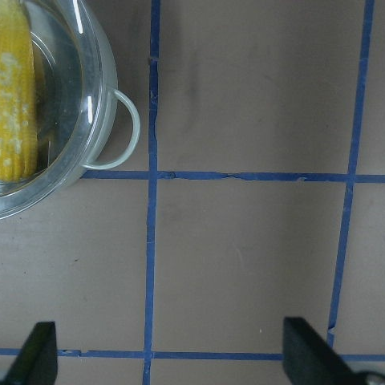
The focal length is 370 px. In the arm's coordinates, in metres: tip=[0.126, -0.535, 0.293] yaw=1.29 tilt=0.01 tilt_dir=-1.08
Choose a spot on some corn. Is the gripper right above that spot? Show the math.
Corn: at (10, 112)
Going straight down, the gripper lands at: (152, 210)
Offset right in the picture: about -0.131 m
Offset up in the picture: about 0.111 m
Picture right, in the arm's axes = (cos(yaw), sin(yaw)) = (cos(1.29), sin(1.29)) = (0.277, 0.961)
Picture up, in the arm's axes = (-sin(yaw), cos(yaw)) = (-0.961, 0.277)
Move = offset right * picture right + offset up * picture up = -0.131 * (0.277, 0.961) + 0.111 * (-0.961, 0.277) = (-0.143, -0.095) m
Target = tip + move = (0.126, -0.535) + (-0.143, -0.095) = (-0.017, -0.630) m
Distance to move = sqrt((-0.143)^2 + (-0.095)^2) = 0.172 m
Lined up (within 0.02 m)? 0.172 >= 0.02, so no
